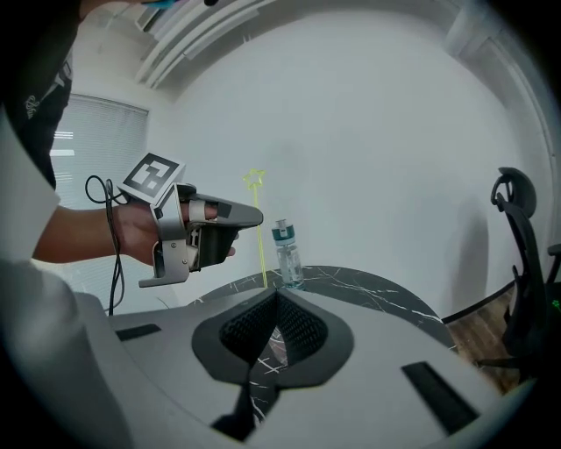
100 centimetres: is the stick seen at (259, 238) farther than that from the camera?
no
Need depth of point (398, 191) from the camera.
It's about 52 centimetres away.
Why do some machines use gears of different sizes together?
Meshing gears of different sizes lets a machine trade speed for torque, or torque for speed.
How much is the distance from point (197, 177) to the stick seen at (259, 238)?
I'd say 64 centimetres.
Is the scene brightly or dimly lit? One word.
Brightly
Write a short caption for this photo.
A hand holding a gripper device reaches toward a star-topped stick and a clear bottle on a dark round table.
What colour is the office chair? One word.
Black
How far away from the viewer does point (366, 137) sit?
It's 53 centimetres away.
